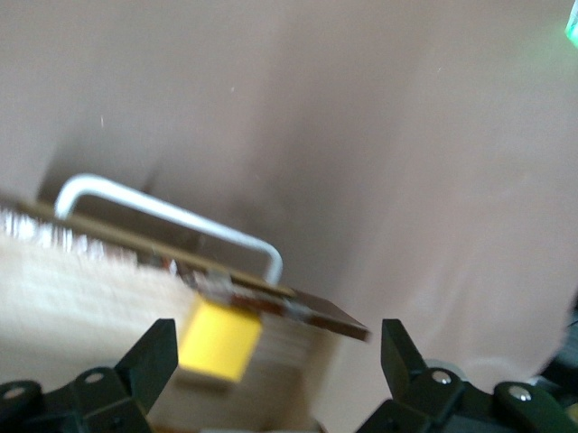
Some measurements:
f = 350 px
(1) Estimate depth: point <161, 68>. In centimeters, please. Return JSON.
Solution: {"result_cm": 38.1}
(2) Please tell me the depth of point <265, 331> as seen from the camera. In centimeters, please. Return JSON.
Solution: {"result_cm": 37.7}
(3) What's the distance from my viewpoint to point <312, 123>, in centimeters? Return JSON.
Solution: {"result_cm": 44.2}
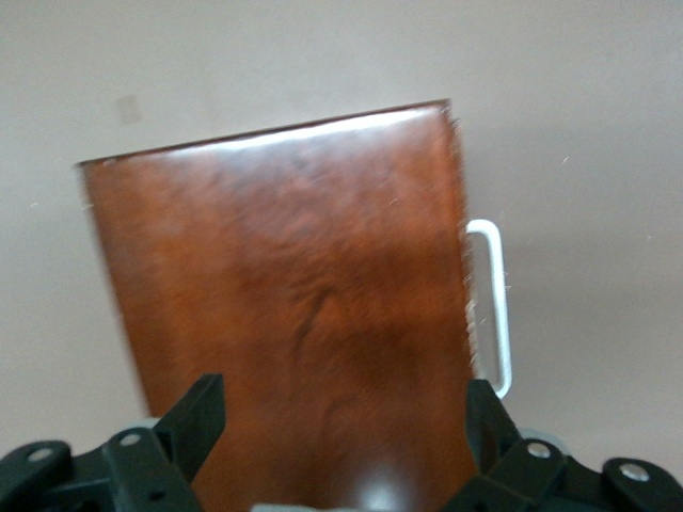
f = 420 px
(4) Estimate depth: point <498, 404>. In centimeters, please. Return JSON.
Solution: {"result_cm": 13.0}
(5) Please tell me the depth of point <322, 410> as seen from the camera. In centimeters, please. Return JSON.
Solution: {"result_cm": 31.6}
(6) What's the distance from my viewpoint to point <287, 415>, in centimeters? Return JSON.
Solution: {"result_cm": 31.8}
